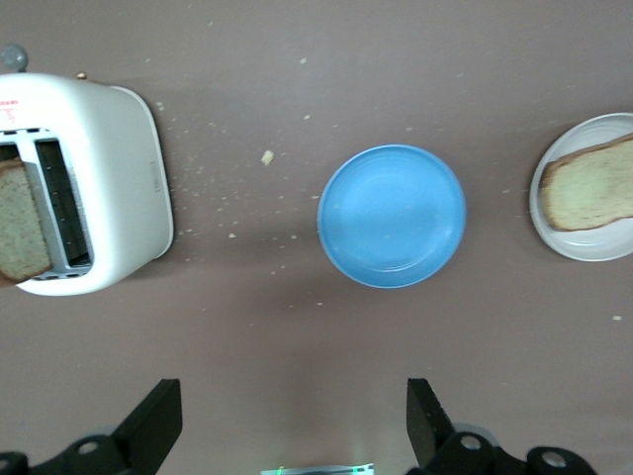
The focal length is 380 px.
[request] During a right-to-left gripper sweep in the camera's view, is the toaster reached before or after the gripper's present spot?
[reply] after
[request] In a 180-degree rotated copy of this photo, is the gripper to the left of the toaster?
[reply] yes
